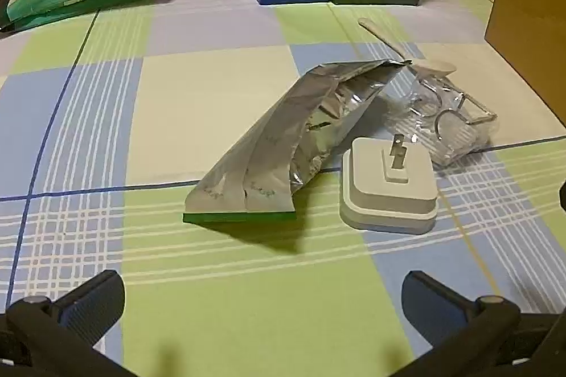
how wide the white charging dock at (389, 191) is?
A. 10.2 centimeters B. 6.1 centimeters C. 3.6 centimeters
B
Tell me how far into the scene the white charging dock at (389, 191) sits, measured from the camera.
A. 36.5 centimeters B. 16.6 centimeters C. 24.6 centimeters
C
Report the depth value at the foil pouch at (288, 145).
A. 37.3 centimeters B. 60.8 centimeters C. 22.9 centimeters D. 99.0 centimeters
C
